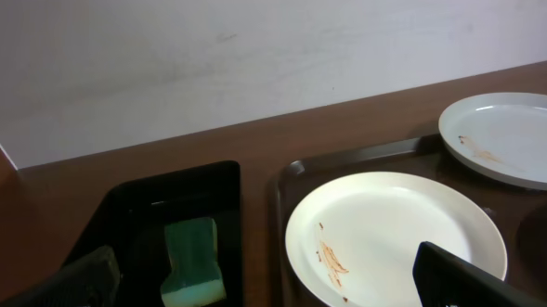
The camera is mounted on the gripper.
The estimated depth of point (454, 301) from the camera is 0.077 meters.
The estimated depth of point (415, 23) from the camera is 0.562 meters.
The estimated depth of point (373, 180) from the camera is 0.360 meters.
